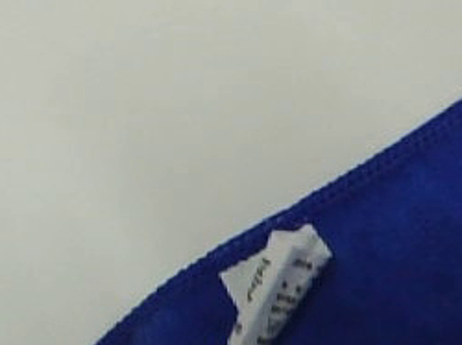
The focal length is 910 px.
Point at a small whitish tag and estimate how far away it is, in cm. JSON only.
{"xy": [267, 286], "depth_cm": 21.7}
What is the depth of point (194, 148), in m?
0.248
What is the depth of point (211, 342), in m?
0.214
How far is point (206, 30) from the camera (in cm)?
27.5
